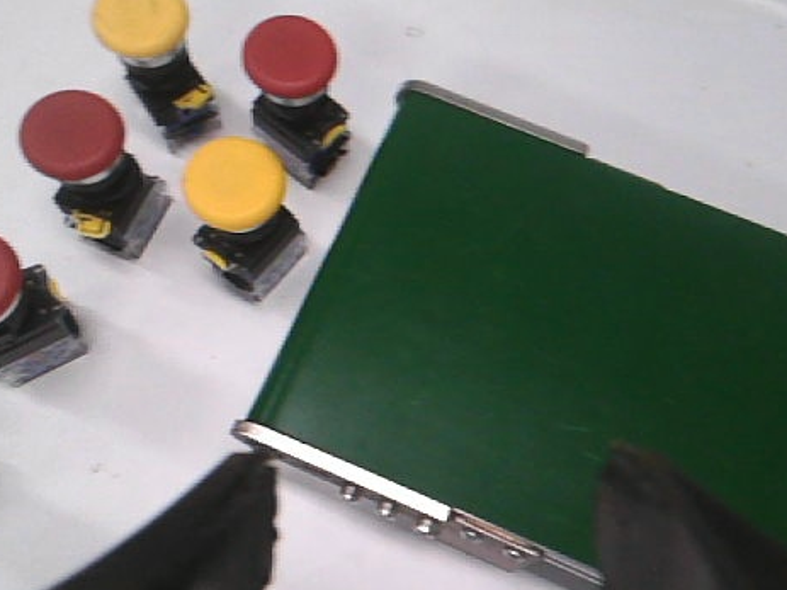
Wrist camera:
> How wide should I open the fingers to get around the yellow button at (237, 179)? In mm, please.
Approximately 37 mm.
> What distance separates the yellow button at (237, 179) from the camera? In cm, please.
About 31.3 cm from the camera.
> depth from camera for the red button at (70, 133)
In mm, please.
The camera is 314 mm from the red button at (70, 133).
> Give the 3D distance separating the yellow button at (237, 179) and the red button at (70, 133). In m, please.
They're about 0.064 m apart.
